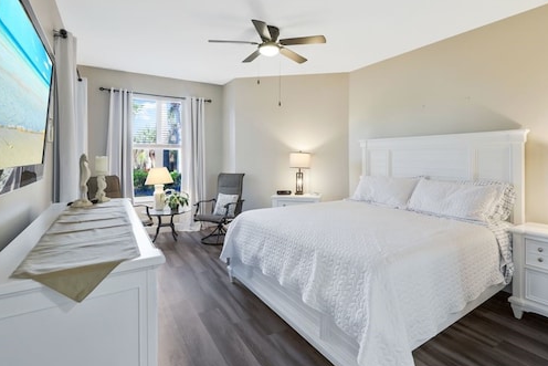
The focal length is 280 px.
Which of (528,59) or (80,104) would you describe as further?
(80,104)

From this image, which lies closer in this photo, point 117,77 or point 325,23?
point 325,23

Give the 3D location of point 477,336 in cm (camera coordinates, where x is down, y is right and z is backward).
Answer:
(113, 152, -208)

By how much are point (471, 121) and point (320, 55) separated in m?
2.02

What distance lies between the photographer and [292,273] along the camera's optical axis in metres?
2.10

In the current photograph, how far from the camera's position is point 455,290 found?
187 centimetres

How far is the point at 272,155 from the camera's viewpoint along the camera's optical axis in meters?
4.98

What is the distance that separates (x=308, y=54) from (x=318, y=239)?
2685mm

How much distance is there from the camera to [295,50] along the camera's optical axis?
3.53 metres

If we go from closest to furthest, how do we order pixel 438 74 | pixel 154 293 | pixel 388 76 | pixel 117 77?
pixel 154 293
pixel 438 74
pixel 388 76
pixel 117 77

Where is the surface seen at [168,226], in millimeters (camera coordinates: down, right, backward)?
(727, -1817, -5232)

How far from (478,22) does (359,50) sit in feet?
4.26

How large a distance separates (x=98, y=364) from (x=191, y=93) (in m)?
4.89

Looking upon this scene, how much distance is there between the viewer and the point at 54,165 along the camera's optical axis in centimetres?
249

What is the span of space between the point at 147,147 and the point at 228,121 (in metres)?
1.46

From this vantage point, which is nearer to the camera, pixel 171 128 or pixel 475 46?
pixel 475 46

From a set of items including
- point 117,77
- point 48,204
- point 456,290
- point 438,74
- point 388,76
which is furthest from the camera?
point 117,77

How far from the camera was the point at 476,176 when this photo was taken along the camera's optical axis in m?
2.81

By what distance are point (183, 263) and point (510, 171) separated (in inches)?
147

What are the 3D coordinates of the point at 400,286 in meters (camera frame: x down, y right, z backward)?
(0.58, 0.73, -1.60)

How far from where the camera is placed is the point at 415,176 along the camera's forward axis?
336cm

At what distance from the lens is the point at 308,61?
395 centimetres

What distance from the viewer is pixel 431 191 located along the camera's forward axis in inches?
112
